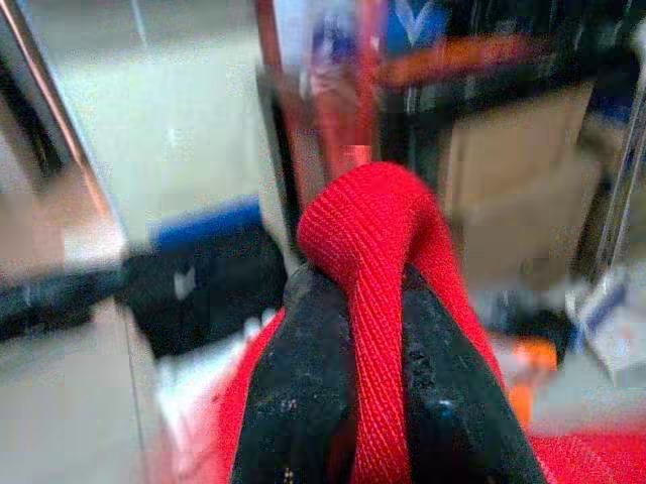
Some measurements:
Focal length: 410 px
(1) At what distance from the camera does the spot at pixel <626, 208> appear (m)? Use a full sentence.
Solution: The depth of the spot at pixel <626, 208> is 0.942 meters.
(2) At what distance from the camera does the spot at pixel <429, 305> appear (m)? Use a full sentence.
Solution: The depth of the spot at pixel <429, 305> is 0.067 meters.
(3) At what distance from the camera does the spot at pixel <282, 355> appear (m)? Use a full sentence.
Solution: The depth of the spot at pixel <282, 355> is 0.060 meters.
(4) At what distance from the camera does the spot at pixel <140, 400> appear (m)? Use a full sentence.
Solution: The depth of the spot at pixel <140, 400> is 1.062 meters.
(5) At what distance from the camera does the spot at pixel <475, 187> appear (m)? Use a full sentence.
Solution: The depth of the spot at pixel <475, 187> is 0.895 meters.
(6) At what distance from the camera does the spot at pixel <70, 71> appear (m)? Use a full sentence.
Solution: The depth of the spot at pixel <70, 71> is 1.057 meters.
